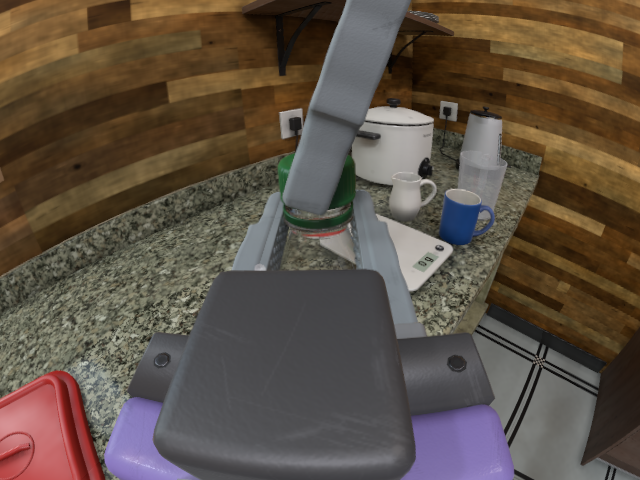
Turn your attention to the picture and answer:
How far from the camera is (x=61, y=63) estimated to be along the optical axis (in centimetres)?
34.9

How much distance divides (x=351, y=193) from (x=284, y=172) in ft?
0.104

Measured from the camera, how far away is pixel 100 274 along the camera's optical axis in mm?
516

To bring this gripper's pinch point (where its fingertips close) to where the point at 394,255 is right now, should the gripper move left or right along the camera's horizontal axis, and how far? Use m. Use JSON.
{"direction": "right", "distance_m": 0.028}

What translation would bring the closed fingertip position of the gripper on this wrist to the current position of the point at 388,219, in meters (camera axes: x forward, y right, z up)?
(0.456, 0.149, 0.024)

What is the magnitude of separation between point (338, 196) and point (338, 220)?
12mm

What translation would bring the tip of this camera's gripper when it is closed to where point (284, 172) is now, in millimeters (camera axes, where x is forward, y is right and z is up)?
(-44, -15, 8)

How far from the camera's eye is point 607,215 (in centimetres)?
76.1

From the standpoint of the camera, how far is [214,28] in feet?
1.823

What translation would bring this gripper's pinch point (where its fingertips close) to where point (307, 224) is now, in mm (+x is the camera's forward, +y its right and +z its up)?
(-37, -6, -14)

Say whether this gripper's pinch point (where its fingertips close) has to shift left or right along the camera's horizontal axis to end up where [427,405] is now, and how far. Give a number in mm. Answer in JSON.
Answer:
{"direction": "right", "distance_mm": 21}

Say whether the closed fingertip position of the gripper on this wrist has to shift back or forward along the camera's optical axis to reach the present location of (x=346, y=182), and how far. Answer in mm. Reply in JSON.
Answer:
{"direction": "back", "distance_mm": 43}

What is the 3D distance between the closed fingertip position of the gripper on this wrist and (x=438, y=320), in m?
0.324

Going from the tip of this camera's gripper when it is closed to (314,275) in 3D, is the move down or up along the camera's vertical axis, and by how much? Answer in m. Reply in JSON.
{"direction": "down", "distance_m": 0.027}

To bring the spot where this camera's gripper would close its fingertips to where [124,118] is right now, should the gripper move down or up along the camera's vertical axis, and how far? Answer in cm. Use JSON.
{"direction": "up", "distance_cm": 24.9}

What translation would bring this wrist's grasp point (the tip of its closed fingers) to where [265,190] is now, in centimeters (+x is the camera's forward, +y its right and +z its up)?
(66.6, -15.9, 12.3)

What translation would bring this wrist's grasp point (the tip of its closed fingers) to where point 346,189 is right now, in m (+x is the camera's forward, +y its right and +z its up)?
(-0.041, 0.012, 0.001)

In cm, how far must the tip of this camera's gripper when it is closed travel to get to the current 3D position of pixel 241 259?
7.2

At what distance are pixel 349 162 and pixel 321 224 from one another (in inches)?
1.19

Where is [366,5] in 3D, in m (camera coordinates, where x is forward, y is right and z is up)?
(0.066, 0.014, 0.070)
